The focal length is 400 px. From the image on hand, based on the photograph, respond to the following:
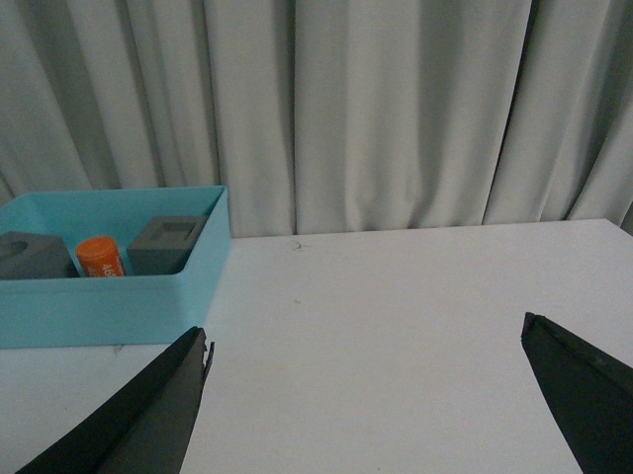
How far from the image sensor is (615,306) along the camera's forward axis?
492mm

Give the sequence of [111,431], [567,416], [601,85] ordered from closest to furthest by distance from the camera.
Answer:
1. [111,431]
2. [567,416]
3. [601,85]

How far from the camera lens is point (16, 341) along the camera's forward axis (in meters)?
0.447

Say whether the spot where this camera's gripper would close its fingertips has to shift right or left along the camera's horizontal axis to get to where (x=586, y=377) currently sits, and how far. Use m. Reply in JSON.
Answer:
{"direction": "right", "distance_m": 0.047}

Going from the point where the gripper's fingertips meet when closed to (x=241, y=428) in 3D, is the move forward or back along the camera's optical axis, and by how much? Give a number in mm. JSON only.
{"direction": "forward", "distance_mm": 263}

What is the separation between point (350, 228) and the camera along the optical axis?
660 millimetres

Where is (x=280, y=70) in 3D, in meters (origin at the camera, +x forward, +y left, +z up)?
(0.527, 0.049, 0.230)

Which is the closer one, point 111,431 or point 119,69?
point 111,431

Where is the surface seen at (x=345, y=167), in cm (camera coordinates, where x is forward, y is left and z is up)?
(58.7, -4.2, 11.1)

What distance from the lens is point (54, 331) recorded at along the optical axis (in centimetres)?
43.7

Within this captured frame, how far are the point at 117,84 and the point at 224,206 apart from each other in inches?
8.28

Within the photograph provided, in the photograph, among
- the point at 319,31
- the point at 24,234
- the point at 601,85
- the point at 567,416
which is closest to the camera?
the point at 567,416

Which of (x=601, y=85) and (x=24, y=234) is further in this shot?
(x=601, y=85)

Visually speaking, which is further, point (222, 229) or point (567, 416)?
point (222, 229)

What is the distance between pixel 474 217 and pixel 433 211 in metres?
0.073

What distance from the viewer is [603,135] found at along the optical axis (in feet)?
1.970

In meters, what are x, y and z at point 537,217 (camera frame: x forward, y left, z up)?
(0.665, -0.374, 0.040)

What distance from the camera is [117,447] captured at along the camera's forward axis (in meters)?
0.064

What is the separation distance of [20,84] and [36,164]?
0.116 metres

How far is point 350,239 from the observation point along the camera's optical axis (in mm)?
644

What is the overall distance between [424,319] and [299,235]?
0.863 ft

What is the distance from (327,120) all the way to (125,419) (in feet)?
1.701

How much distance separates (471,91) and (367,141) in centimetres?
15.4

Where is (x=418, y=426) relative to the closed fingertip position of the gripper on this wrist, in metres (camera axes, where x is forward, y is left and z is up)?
(0.260, -0.086, -0.148)

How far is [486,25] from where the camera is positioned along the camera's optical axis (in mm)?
483

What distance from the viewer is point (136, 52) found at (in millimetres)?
515

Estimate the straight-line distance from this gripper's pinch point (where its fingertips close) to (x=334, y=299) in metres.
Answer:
0.422
